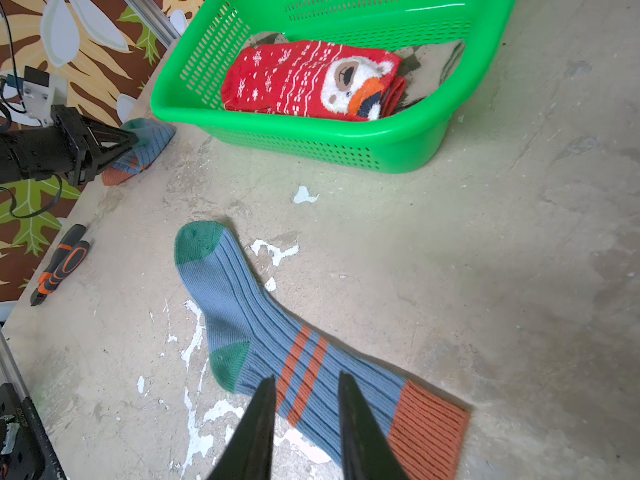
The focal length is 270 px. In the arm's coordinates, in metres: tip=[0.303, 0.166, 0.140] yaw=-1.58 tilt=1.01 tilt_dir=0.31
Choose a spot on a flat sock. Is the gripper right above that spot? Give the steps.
Flat sock: pixel (254, 315)
Spot straight below the gripper: (381, 391)
Gap right in the picture ≈ -0.116 m
Gap up in the picture ≈ 0.059 m
Picture right, in the arm's axes = (cos(yaw), sin(yaw)) = (cos(-1.58), sin(-1.58)) = (-0.009, -1.000)
Picture up, in the arm's axes = (-sin(yaw), cos(yaw)) = (1.000, -0.009)
Move = gap right × picture right + gap up × picture up = -0.116 × (-0.009, -1.000) + 0.059 × (1.000, -0.009) = (0.060, 0.115) m
Target = tip + move = (0.303, 0.166) + (0.060, 0.115) = (0.363, 0.281) m
Distance to move = √(0.060² + 0.115²) = 0.130 m
Lined up (within 0.02 m)? 0.130 ≥ 0.02, so no
